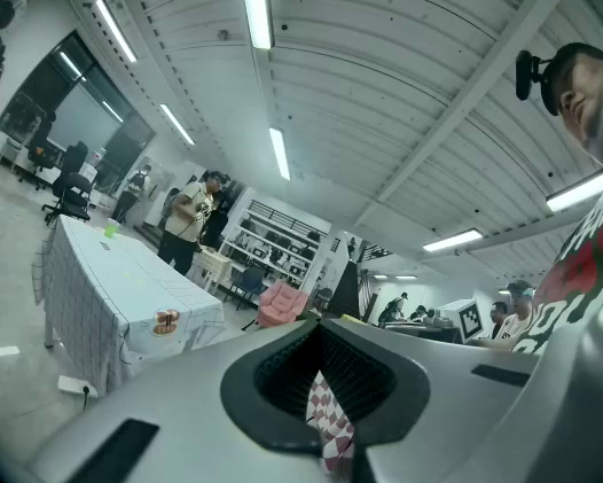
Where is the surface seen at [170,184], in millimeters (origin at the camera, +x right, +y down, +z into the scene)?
(-4210, -1786, 4707)

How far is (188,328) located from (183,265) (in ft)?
5.679

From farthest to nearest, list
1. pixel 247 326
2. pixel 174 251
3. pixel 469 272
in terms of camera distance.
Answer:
pixel 469 272 → pixel 247 326 → pixel 174 251

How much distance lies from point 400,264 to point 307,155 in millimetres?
4311

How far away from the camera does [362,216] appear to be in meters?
3.392

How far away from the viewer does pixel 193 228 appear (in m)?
1.926

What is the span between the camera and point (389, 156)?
196.2cm

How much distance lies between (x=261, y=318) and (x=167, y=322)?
6.812 feet

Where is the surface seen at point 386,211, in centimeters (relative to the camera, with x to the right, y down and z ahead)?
(170.6, -59.7, 319.7)

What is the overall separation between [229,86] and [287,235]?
307.5 centimetres

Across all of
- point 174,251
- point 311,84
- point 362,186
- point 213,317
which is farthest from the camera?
point 362,186

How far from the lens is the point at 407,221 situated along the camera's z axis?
3.134m

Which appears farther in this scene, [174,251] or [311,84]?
[174,251]

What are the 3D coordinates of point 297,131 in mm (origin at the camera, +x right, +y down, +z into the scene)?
(-80, -1657, 2343)

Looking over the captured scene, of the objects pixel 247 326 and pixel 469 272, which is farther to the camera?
pixel 469 272

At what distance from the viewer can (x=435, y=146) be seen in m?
1.284

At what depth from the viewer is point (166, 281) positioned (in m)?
0.753

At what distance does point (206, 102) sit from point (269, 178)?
2311 millimetres

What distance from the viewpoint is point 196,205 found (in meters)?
1.832

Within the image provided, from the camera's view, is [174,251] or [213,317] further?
[174,251]

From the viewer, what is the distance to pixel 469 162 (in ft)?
4.364

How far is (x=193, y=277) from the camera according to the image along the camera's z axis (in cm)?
329.3

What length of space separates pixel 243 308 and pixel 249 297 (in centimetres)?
24.9
